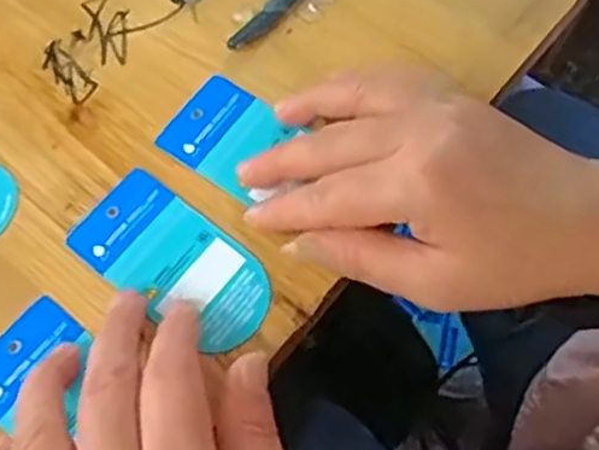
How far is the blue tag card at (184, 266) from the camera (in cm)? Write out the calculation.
Edges: (98, 204), (259, 330)
Physical size ≈ 8.9 cm
Size in the image = √((259 − 98)² + (330 − 204)²) = 204 px
Focal length ≈ 770 px
Depth = focal length × physical size ÷ size in the image = 770 × 8.9 ÷ 204 = 33.6 cm
